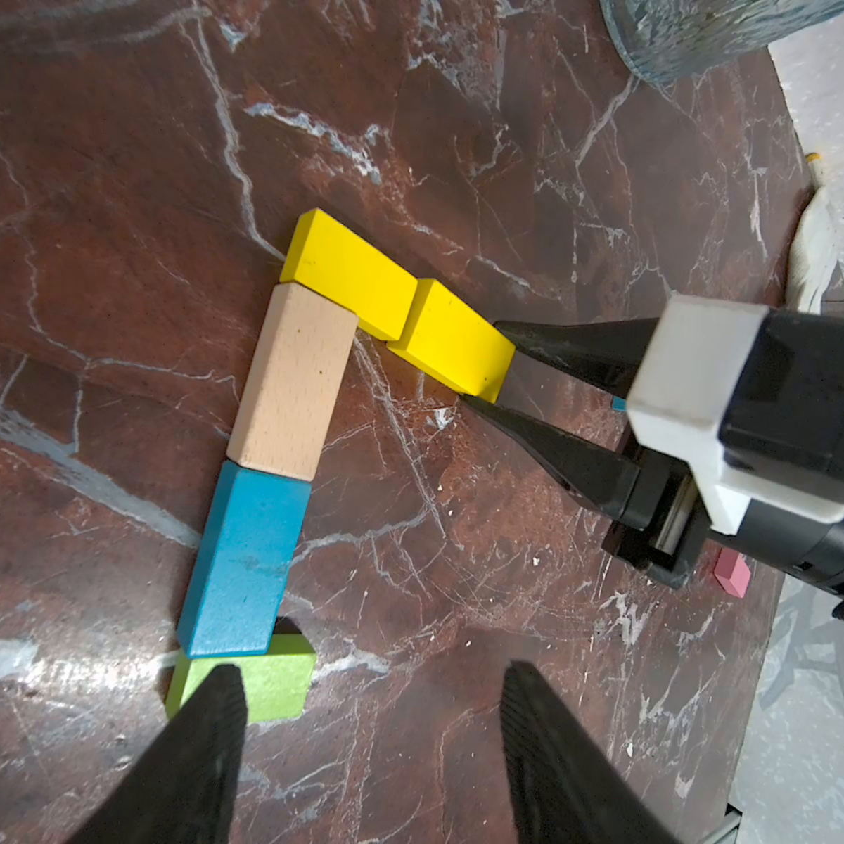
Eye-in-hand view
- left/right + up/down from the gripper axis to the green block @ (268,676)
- 3.9 centimetres to the left, 6.8 centimetres down
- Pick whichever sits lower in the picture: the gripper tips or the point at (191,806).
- the point at (191,806)
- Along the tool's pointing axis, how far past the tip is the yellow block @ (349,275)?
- 11.1 centimetres
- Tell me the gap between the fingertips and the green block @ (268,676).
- 9.5 centimetres
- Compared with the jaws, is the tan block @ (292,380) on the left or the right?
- left
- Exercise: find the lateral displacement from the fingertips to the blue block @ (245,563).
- 4.3 centimetres to the left
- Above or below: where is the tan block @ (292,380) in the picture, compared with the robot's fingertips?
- above
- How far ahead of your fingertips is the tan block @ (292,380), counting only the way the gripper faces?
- 8.6 centimetres
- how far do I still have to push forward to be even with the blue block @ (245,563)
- 6.0 centimetres
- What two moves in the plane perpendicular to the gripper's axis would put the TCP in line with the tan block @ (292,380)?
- 2.7 centimetres to the left, 2.7 centimetres up
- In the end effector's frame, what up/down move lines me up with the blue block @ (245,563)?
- 2.4 centimetres down
